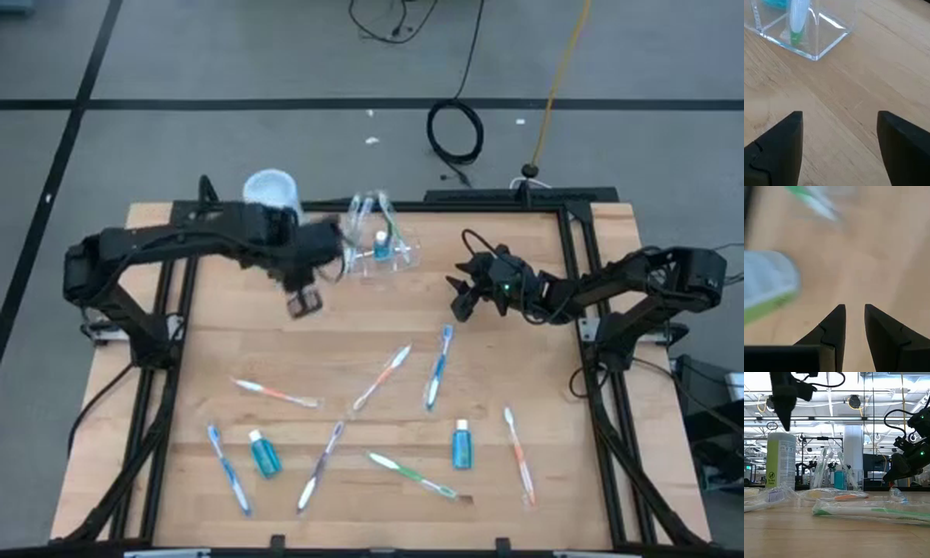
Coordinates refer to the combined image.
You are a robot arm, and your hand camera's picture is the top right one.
Question: Give the 3D distance separating the spot at (746, 5) and the spot at (919, 44).
(1) 17 cm (2) 9 cm
Answer: (1)

Question: What's the 3D distance the spot at (803, 151) to the spot at (848, 184)?
(1) 6 cm (2) 3 cm (3) 2 cm
Answer: (2)

Question: What depth would a depth sensor at the camera report for the spot at (803, 151)?
(1) 31 cm (2) 64 cm (3) 133 cm (4) 15 cm
Answer: (4)

